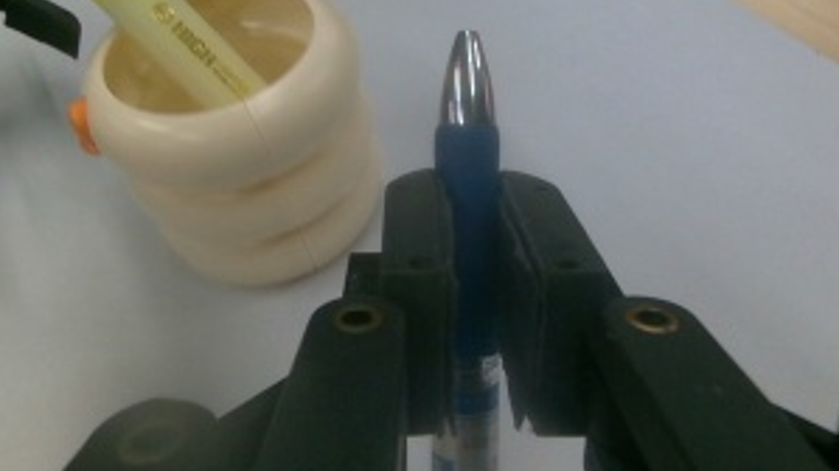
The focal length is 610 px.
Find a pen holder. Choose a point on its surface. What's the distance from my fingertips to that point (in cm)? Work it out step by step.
Where the fingertips would meet: at (459, 220), depth ≈ 11.2 cm
Pen holder: at (253, 172), depth ≈ 20.8 cm
Ahead = object depth - fingertip depth = 20.8 - 11.2 = 9.6 cm
Right of the fingertips ≈ -6.3 cm
Down from the fingertips ≈ -1.1 cm
Distance = sqrt(ahead^2 + right^2 + down^2) = sqrt(9.6^2 + (-6.3)^2 + (-1.1)^2) = 11.5 cm
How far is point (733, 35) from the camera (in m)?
0.341
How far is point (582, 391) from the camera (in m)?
0.075
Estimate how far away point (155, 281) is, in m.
0.275
